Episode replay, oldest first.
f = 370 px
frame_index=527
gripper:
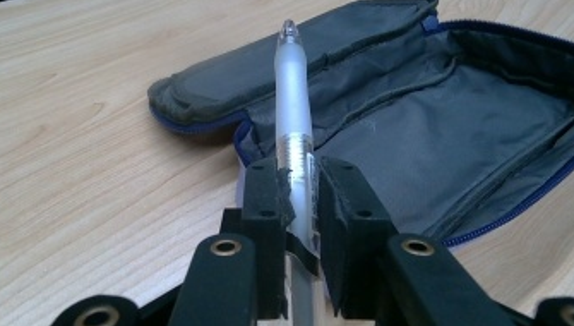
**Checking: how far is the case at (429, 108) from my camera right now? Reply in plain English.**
The depth is 25.2 centimeters.

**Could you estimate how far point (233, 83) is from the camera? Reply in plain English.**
Estimated at 23.8 centimeters.

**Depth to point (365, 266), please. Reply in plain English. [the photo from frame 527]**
Around 7.9 centimeters.

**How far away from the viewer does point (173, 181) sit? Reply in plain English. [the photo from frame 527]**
Depth: 21.9 centimeters.

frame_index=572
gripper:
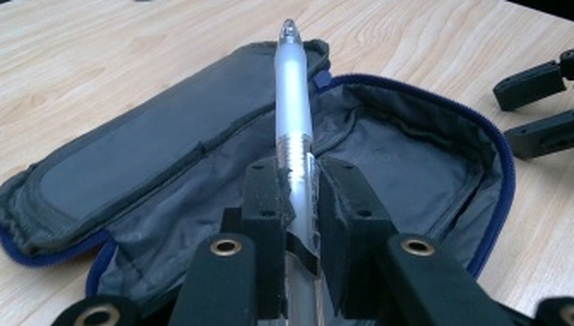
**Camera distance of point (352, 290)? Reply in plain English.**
About 7.9 centimeters from the camera.

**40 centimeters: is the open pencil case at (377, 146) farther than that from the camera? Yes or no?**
no

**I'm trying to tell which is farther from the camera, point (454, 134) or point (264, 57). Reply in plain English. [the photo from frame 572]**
Point (264, 57) is deeper.

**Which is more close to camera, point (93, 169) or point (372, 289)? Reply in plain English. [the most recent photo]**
The closer one is point (372, 289).

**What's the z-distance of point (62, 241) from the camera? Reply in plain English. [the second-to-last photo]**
I'd say 19.0 centimeters.

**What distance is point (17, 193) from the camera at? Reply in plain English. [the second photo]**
The depth is 20.3 centimeters.

